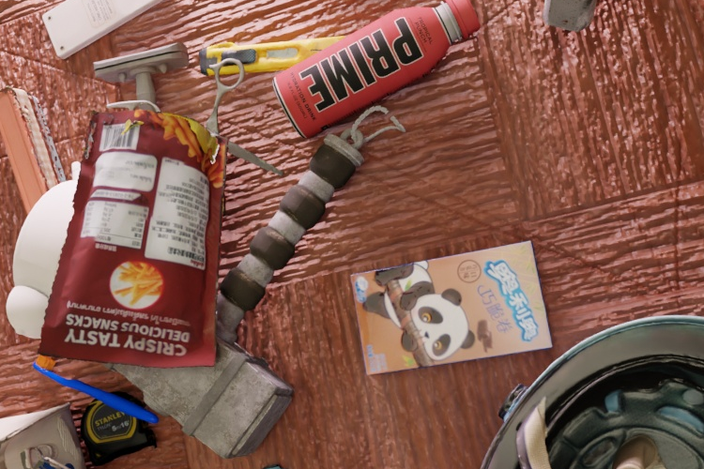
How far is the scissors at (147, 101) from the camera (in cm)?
78.6
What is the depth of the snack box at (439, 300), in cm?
71.2
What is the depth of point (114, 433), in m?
0.77
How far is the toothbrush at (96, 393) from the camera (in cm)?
77.8
